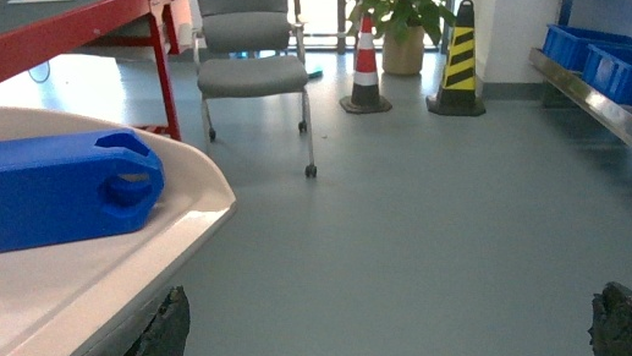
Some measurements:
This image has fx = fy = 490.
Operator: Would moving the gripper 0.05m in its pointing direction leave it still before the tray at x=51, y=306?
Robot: Yes
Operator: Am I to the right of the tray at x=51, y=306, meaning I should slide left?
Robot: Yes
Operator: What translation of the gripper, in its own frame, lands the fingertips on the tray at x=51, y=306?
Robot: 0.140m left, 0.085m down and 0.085m forward
